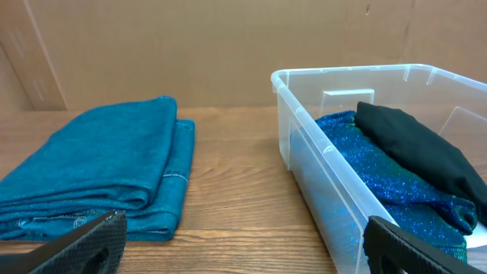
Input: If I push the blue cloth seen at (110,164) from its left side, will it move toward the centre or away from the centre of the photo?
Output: toward the centre
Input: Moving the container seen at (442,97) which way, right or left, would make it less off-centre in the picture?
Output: left
